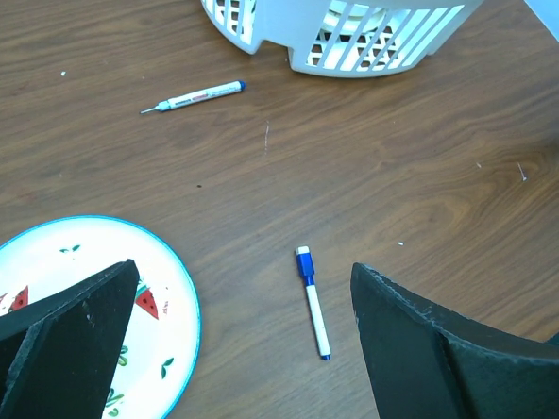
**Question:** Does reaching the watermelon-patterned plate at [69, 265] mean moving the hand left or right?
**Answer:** left

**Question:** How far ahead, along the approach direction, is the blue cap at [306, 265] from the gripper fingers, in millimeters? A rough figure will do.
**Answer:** 125 millimeters

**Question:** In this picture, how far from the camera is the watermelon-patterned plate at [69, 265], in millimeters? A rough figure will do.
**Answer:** 337 millimeters

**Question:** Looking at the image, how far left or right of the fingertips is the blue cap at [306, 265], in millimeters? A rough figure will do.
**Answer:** right: 53 millimeters

